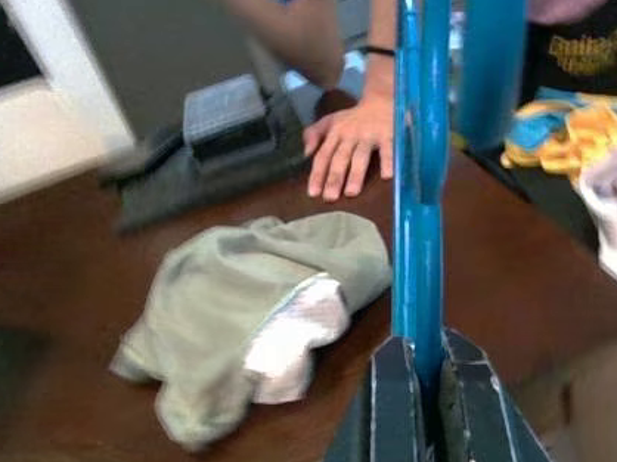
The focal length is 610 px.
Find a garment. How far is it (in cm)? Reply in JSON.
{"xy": [248, 297], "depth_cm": 34.1}
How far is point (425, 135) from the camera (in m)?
0.10
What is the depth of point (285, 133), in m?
0.65
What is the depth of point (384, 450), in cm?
7.5
